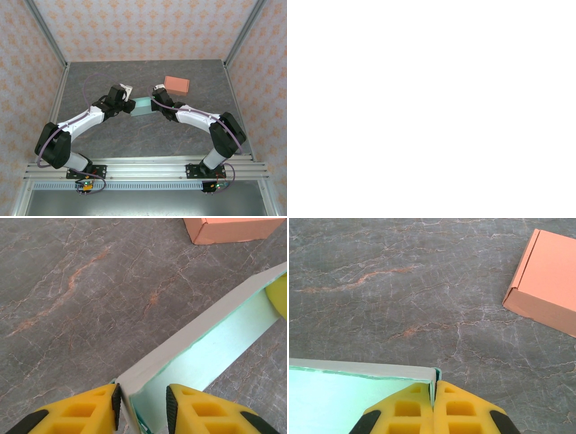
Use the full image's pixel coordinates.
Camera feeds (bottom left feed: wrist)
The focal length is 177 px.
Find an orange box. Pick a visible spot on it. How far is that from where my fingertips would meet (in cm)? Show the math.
Where the fingertips would meet: at (143, 391), depth ~ 9.4 cm
Orange box: at (233, 229), depth ~ 27.6 cm
Ahead = object depth - fingertip depth = 27.6 - 9.4 = 18.2 cm
Right of the fingertips ~ 14.4 cm
Down from the fingertips ~ -18.7 cm
Straight-line distance = sqrt(ahead**2 + right**2 + down**2) = sqrt(18.2**2 + 14.4**2 + (-18.7)**2) = 29.8 cm
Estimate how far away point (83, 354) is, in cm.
21.1
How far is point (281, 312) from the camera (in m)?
0.13
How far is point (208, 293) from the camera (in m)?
0.26
